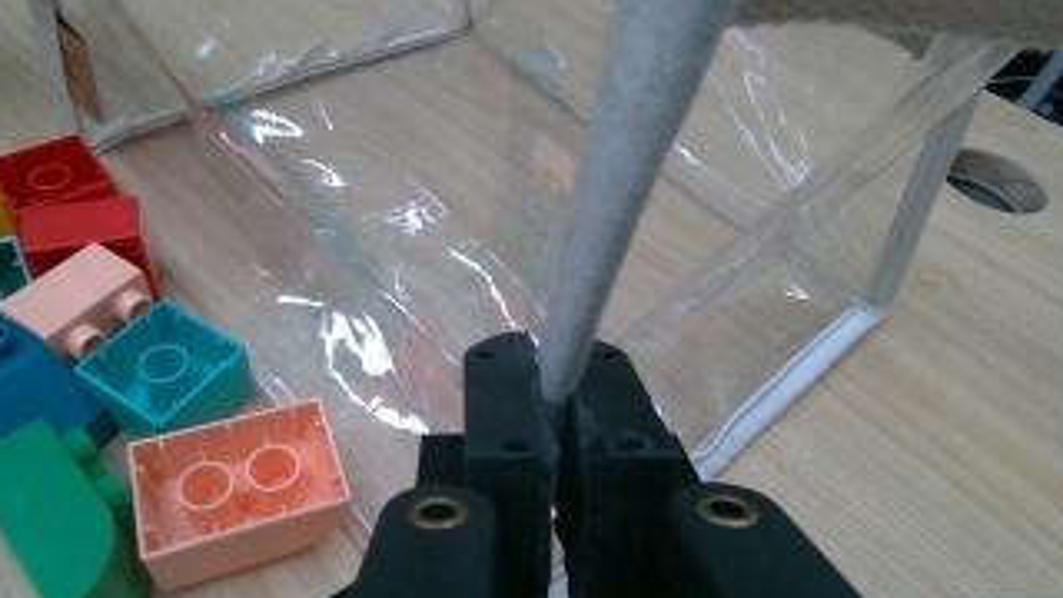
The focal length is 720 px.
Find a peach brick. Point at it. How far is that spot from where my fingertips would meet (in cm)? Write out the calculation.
Where the fingertips would meet: pixel (537, 398), depth ≈ 11.2 cm
Peach brick: pixel (240, 483), depth ≈ 18.0 cm
Forward = object depth - fingertip depth = 18.0 - 11.2 = 6.8 cm
Right of the fingertips ≈ -6.8 cm
Down from the fingertips ≈ 2.6 cm
Distance = √(forward² + right² + down²) = √(6.8² + (-6.8)² + 2.6²) = 10.0 cm
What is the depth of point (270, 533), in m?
0.169
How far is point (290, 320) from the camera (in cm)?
23.5
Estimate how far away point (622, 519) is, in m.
0.079
